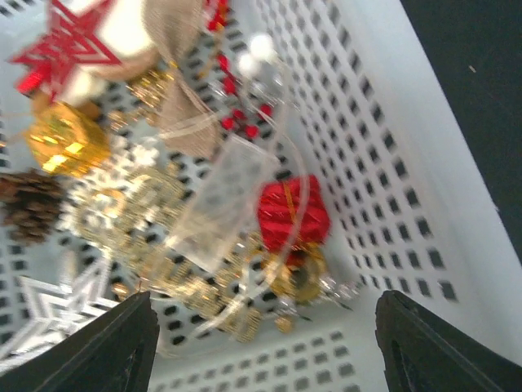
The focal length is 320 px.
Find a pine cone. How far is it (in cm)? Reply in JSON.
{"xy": [29, 195], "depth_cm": 20.4}
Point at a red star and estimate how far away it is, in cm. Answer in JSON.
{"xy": [69, 45], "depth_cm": 21.2}
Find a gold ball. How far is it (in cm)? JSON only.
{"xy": [283, 322], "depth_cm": 18.2}
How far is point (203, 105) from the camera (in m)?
0.201
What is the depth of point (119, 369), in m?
0.075
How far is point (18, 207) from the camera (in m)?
0.202
